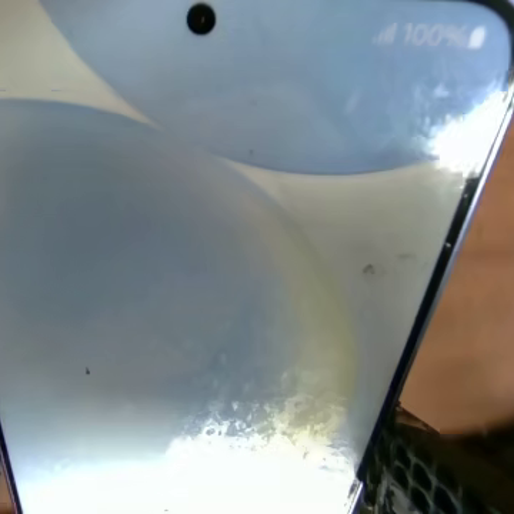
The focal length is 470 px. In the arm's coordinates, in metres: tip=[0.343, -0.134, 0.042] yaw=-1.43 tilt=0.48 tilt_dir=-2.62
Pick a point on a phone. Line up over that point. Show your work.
Phone: pixel (212, 159)
Going straight down, the gripper lands at: (185, 421)
Offset right in the picture ≈ 0.008 m
Offset up in the picture ≈ 0.051 m
Picture right, in the arm's axes = (cos(yaw), sin(yaw)) = (cos(-1.43), sin(-1.43)) = (0.140, -0.990)
Picture up, in the arm's axes = (-sin(yaw), cos(yaw)) = (0.990, 0.140)
Move = offset right × picture right + offset up × picture up = 0.008 × (0.140, -0.990) + 0.051 × (0.990, 0.140) = (0.052, -0.001) m
Goal = tip + move = (0.343, -0.134) + (0.052, -0.001) = (0.395, -0.135) m
Length of the move = √(0.052² + (-0.001)²) = 0.052 m
Lined up before moving (within 0.02 m)? 0.052 ≥ 0.02, so no
